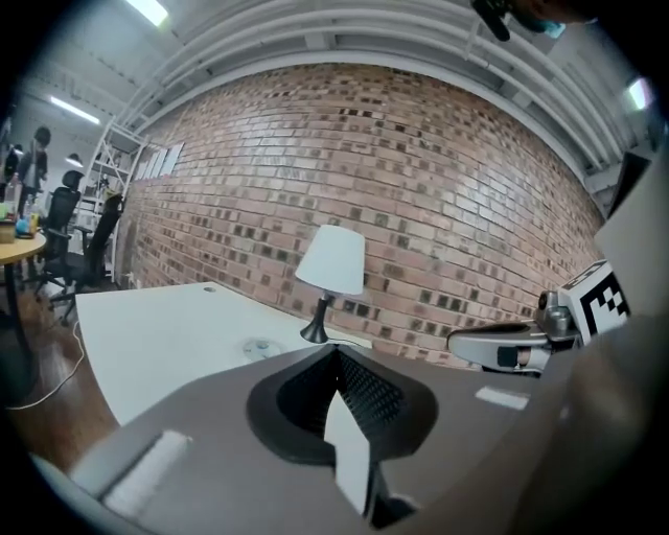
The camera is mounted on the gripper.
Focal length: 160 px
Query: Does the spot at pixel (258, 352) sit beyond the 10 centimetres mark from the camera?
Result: Yep
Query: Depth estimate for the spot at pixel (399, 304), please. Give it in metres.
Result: 0.543 metres
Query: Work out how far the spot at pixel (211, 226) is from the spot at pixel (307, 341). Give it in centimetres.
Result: 69.7 centimetres
